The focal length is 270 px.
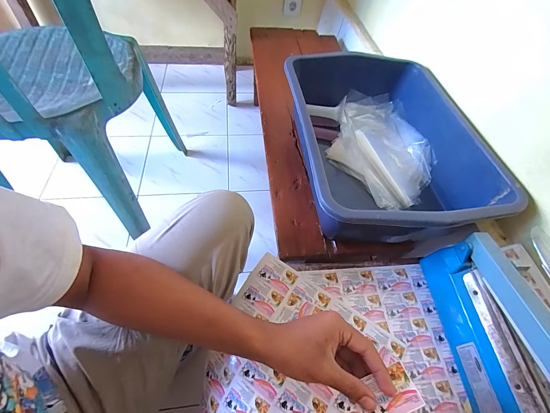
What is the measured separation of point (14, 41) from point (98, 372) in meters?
0.78

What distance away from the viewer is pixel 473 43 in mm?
893

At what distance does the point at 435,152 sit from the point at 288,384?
1.902 feet

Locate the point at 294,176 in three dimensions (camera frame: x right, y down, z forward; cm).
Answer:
(4.6, -7.1, 63.9)

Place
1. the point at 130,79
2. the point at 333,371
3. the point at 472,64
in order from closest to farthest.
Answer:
1. the point at 333,371
2. the point at 130,79
3. the point at 472,64

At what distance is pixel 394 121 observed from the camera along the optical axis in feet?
2.60

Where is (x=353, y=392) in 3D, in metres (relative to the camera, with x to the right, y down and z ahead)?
(0.081, 0.192, 0.282)

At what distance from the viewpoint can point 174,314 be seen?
0.32m

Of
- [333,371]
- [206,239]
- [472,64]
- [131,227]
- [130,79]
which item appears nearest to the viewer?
[333,371]

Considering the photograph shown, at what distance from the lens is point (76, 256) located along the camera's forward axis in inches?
11.84

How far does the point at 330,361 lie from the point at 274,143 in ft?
1.72

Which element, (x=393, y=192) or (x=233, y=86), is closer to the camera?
(x=393, y=192)

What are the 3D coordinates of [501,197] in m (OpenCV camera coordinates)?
(0.410, -0.017, 0.492)

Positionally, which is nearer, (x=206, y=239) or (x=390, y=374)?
(x=390, y=374)

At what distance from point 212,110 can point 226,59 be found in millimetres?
241

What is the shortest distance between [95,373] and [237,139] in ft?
3.02

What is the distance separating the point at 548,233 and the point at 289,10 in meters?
1.38

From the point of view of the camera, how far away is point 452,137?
1.963ft

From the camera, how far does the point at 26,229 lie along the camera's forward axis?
244 millimetres

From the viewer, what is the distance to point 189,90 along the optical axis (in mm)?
1324

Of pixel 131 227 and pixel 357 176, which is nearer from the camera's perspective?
pixel 357 176

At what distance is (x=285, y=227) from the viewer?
1.832 feet

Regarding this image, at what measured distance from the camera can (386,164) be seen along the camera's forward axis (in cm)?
64.7
